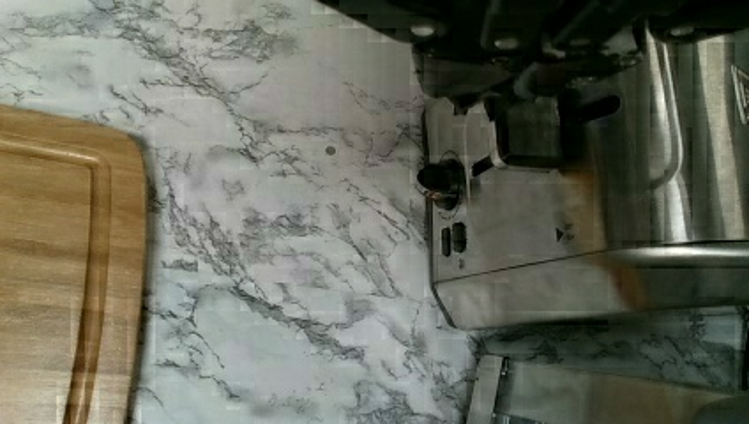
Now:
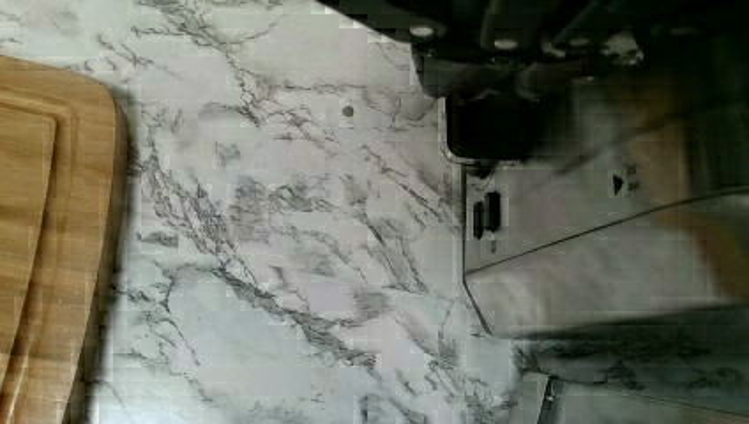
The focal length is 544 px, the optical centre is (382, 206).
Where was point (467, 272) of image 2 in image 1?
[437, 282]
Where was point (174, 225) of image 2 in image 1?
[193, 252]
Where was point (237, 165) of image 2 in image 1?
[242, 199]
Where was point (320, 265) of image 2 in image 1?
[316, 280]
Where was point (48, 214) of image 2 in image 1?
[92, 251]
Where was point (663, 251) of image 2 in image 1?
[589, 279]
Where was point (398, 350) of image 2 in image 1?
[381, 344]
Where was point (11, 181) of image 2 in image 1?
[55, 224]
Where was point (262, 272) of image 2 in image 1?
[269, 288]
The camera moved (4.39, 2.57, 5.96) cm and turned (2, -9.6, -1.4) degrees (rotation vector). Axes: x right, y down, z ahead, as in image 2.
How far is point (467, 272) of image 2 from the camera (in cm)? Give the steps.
In image 1: (437, 282)
Lens distortion: small
Corrected for the turn = (437, 282) rotated by (-2, 9.6, 1.4) degrees = (530, 307)
Parallax in x = 530 - 467 = 63 px
Pixels from centre = 530 - 382 = 148 px
Depth = (focal length * move right - pixels from centre * move ahead) / parallax = (544 * 4.39 - 148 * 5.96) / 63 = (2388.16 - 882.08) / 63 = 1506.08 / 63 = 23.9 cm
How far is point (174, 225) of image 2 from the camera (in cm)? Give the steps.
In image 1: (193, 252)
Lens distortion: small
Corrected for the turn = (193, 252) rotated by (-2, 9.6, 1.4) degrees = (289, 265)
Parallax in x = 289 - 174 = 115 px
Pixels from centre = 289 - 382 = -93 px
Depth = (focal length * move right - pixels from centre * move ahead) / parallax = (544 * 4.39 - (-93) * 5.96) / 115 = (2388.16 - (-554.28)) / 115 = 2942.44 / 115 = 25.6 cm
